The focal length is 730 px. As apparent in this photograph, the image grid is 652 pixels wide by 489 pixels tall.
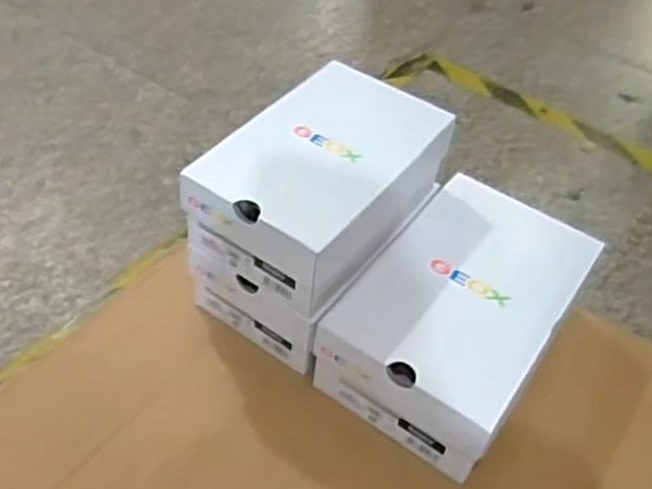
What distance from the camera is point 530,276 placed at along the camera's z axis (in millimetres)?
775

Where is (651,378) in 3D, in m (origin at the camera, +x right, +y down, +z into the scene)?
(0.363, 0.149, 0.831)

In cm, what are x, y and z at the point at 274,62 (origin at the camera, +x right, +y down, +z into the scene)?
(-8.8, -31.1, 123.2)

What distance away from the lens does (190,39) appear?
49.78 inches

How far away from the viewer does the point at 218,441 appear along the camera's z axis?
726 millimetres

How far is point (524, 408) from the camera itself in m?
0.802

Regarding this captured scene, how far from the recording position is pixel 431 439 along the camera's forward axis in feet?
2.359

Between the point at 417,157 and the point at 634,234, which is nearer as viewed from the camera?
the point at 417,157

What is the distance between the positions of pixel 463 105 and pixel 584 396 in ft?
1.820

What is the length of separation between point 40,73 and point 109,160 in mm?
253

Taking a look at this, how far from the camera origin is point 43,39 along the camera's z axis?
120.9 centimetres

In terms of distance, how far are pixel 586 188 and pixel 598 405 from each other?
38.6 centimetres

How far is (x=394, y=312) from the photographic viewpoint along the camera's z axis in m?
0.736

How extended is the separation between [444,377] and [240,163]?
0.933ft

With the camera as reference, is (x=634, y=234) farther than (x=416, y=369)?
Yes

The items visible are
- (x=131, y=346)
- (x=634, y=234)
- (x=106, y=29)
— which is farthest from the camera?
(x=106, y=29)

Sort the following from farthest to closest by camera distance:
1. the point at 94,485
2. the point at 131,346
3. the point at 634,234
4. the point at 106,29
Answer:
the point at 106,29, the point at 634,234, the point at 131,346, the point at 94,485

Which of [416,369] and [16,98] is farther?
[16,98]

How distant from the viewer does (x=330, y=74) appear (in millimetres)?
836

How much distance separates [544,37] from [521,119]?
0.286m

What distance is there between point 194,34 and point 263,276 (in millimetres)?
707

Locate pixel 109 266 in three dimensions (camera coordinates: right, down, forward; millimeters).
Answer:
(-265, 27, 883)

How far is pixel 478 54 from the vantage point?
131.4cm
